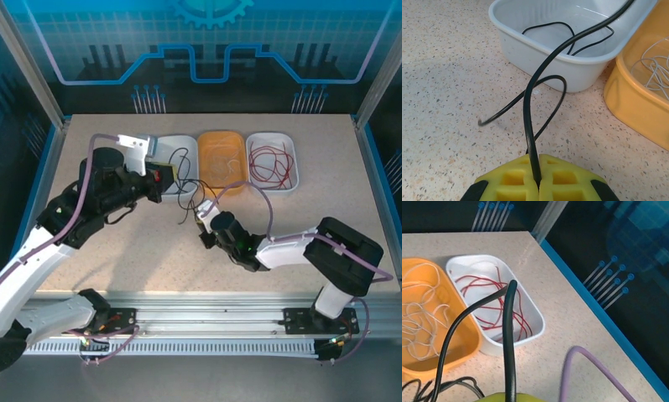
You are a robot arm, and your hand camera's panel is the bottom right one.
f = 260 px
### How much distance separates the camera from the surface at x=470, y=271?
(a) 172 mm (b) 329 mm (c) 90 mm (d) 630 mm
(d) 630 mm

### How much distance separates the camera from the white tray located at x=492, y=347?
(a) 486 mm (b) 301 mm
(a) 486 mm

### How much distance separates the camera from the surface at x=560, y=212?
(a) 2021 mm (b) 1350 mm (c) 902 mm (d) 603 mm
(c) 902 mm

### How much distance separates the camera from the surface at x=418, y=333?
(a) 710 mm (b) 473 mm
(b) 473 mm

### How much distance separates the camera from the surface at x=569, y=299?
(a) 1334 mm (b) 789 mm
(b) 789 mm

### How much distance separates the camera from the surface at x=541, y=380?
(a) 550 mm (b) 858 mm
(a) 550 mm

